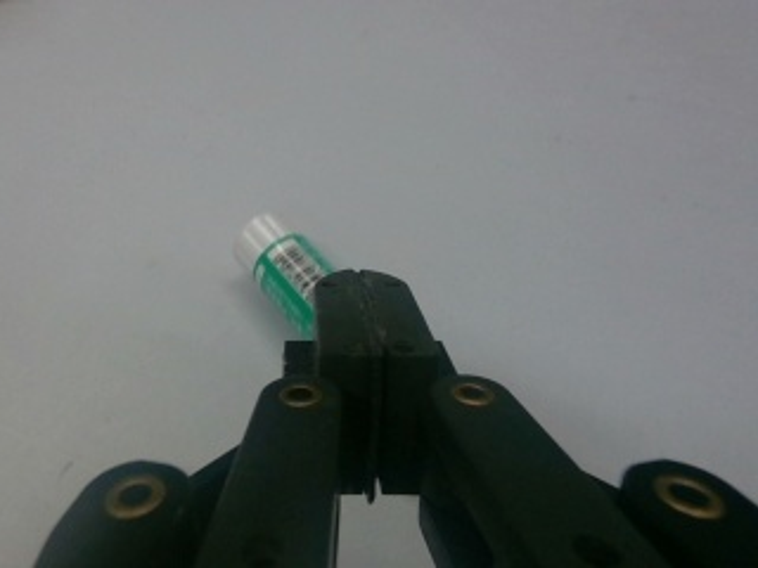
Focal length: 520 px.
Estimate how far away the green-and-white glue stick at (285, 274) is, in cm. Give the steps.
Physical span ≈ 2.2 cm
Endpoints: (265, 293), (314, 249)
Span in pixels = √((314 − 265)² + (293 − 249)²) = 66 px
Depth = focal length × physical span ÷ span in pixels = 520 × 2.2 ÷ 66 = 17.3 cm
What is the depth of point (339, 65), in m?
0.28
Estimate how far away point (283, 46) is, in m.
0.29
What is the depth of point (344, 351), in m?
0.08
